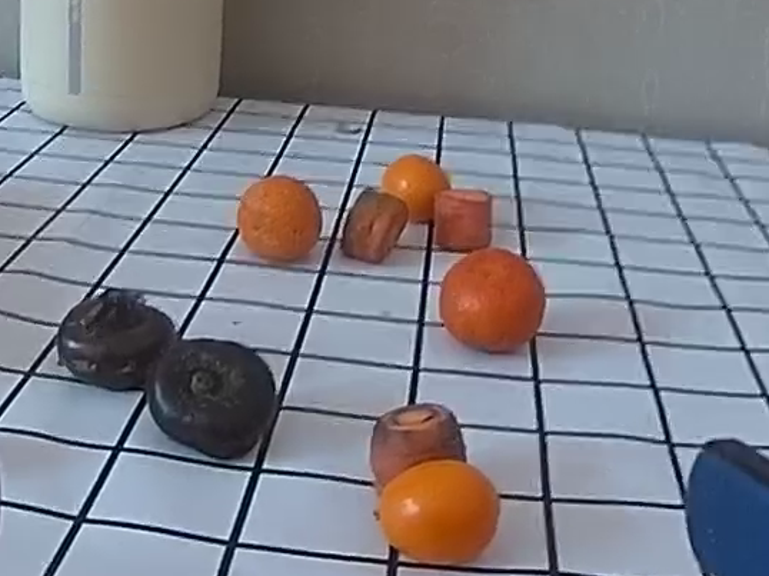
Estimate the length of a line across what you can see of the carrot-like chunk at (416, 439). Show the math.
Real size ≈ 3.0 cm
Edges: (369, 454), (459, 426)
Size in the image = √((459 - 369)² + (454 - 426)²) = 94 px
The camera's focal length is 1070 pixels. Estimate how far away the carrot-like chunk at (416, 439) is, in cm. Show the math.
Depth = focal length × real size / size in the image = 1070 × 3.0 / 94 = 34.1 cm
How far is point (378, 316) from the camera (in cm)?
46.1
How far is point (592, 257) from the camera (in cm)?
53.7
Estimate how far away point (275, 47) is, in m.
0.780
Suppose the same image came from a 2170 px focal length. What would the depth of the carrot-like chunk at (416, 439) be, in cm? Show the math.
Depth = focal length × real size / size in the image = 2170 × 3.0 / 94 = 69.3 cm
